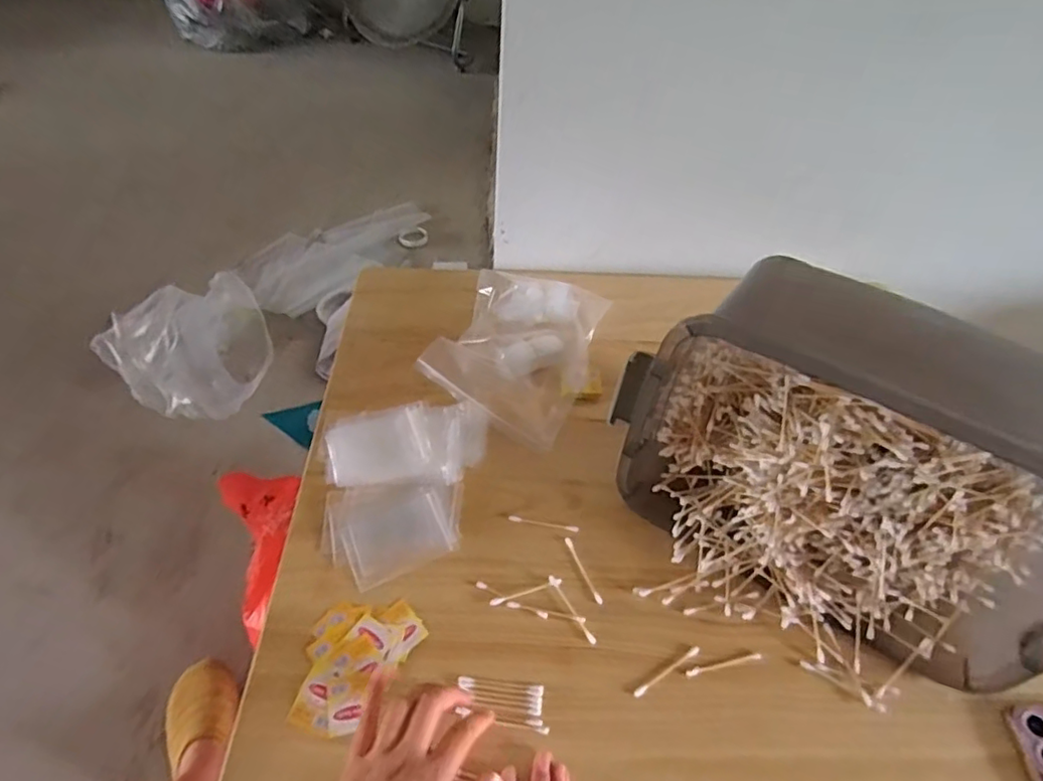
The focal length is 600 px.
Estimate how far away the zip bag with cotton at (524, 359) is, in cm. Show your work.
Edges: (571, 285), (497, 426)
True size ≈ 19.8 cm
Size in the image = √((571 - 497)² + (426 - 285)²) = 159 px
Depth = focal length × true size / size in the image = 600 × 19.8 / 159 = 74.7 cm
